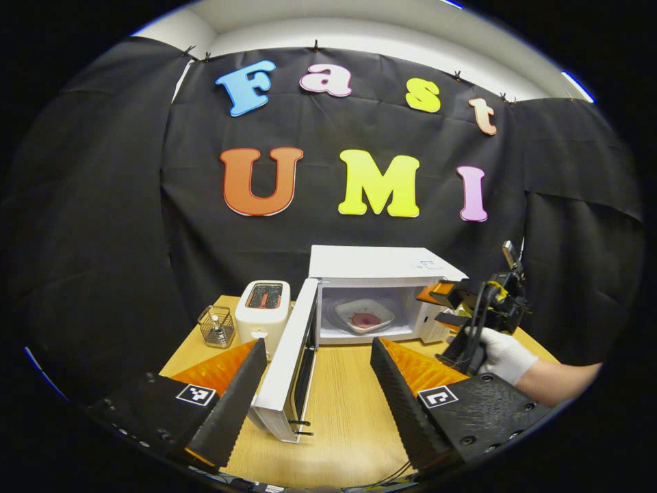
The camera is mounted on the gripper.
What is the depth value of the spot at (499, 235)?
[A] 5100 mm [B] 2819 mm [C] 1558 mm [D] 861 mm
[D] 861 mm

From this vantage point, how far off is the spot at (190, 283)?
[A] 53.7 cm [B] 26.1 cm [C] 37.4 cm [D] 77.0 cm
[D] 77.0 cm

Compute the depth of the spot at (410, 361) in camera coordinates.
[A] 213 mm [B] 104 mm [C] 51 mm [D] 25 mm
[B] 104 mm

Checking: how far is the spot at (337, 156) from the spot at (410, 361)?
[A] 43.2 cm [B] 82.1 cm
[B] 82.1 cm

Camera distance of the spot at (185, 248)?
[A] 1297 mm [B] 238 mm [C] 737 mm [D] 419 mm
[C] 737 mm

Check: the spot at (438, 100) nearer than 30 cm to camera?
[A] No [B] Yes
[A] No

